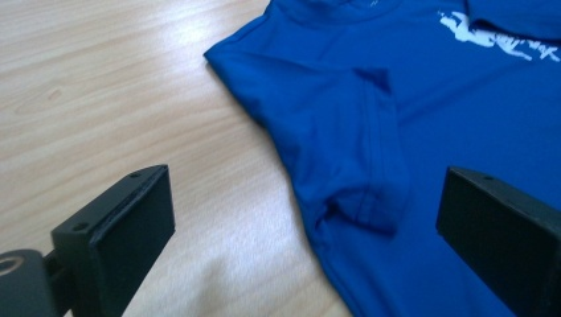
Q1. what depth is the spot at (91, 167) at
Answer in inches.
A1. Approximately 6.3 in

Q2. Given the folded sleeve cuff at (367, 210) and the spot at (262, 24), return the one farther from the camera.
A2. The spot at (262, 24)

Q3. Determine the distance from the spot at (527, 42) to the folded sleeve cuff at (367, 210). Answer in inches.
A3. Approximately 8.7 in

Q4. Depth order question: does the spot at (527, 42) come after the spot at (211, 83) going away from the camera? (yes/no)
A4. Yes

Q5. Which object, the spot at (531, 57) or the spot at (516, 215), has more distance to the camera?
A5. The spot at (531, 57)

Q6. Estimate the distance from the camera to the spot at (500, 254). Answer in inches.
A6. Approximately 2.7 in

